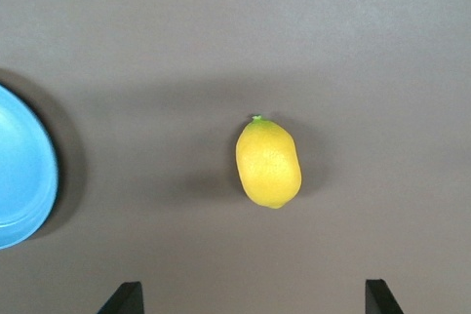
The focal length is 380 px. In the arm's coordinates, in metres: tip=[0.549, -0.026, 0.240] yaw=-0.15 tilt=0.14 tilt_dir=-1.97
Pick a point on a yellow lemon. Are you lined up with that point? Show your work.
Yellow lemon: pixel (269, 163)
Going straight down, the gripper lands at: (273, 162)
Error right in the image ≈ -0.003 m
Error up in the image ≈ 0.000 m
Image right, in the arm's axes = (cos(yaw), sin(yaw)) = (cos(-0.15), sin(-0.15)) = (0.989, -0.149)
Image up, in the arm's axes = (-sin(yaw), cos(yaw)) = (0.149, 0.989)
Move = error right × image right + error up × image up = -0.003 × (0.989, -0.149) + 0.000 × (0.149, 0.989) = (-0.003, 0.000) m
New position = tip + move = (0.549, -0.026) + (-0.003, 0.000) = (0.546, -0.026) m
Length of the move = √((-0.003)² + 0.000²) = 0.003 m
Lined up (within 0.02 m)? 0.003 < 0.02, so yes
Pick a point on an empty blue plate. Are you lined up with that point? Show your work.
Empty blue plate: pixel (6, 166)
Going straight down, the gripper lands at: (273, 162)
Error right in the image ≈ -0.287 m
Error up in the image ≈ -0.017 m
Image right, in the arm's axes = (cos(yaw), sin(yaw)) = (cos(-0.15), sin(-0.15)) = (0.989, -0.149)
Image up, in the arm's axes = (-sin(yaw), cos(yaw)) = (0.149, 0.989)
Move = error right × image right + error up × image up = -0.287 × (0.989, -0.149) + (-0.017) × (0.149, 0.989) = (-0.286, 0.026) m
New position = tip + move = (0.549, -0.026) + (-0.286, 0.026) = (0.263, 0.000) m
Length of the move = √((-0.286)² + 0.026²) = 0.287 m
Lined up (within 0.02 m)? 0.287 ≥ 0.02, so no
